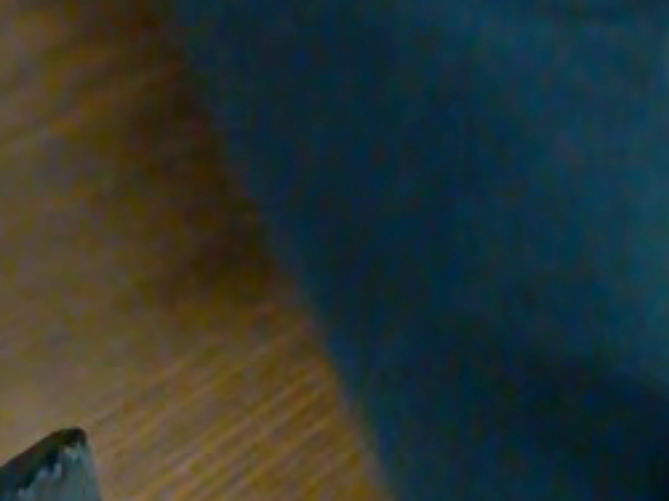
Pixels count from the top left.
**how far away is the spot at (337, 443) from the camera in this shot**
Approx. 0.150 m.

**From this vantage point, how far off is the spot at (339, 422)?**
Approx. 0.151 m.

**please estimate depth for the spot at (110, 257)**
Approx. 0.139 m.

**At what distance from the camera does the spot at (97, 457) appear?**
Approx. 0.135 m.

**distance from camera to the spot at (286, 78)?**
Approx. 0.151 m.

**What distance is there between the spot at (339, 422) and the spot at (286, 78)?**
Approx. 0.060 m.

